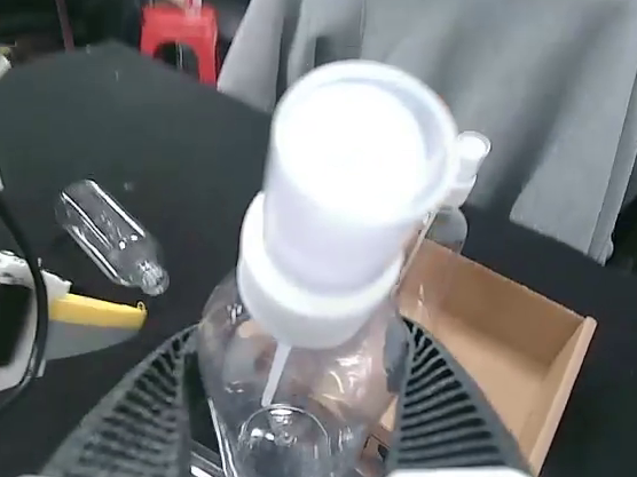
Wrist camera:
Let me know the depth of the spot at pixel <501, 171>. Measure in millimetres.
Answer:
about 670 mm
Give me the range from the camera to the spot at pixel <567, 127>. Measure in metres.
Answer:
about 0.603 m
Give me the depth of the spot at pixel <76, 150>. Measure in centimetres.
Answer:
about 45.9 cm
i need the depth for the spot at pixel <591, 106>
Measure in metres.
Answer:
about 0.579 m
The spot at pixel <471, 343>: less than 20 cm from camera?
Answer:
nope
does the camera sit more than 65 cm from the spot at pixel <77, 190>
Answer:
nope
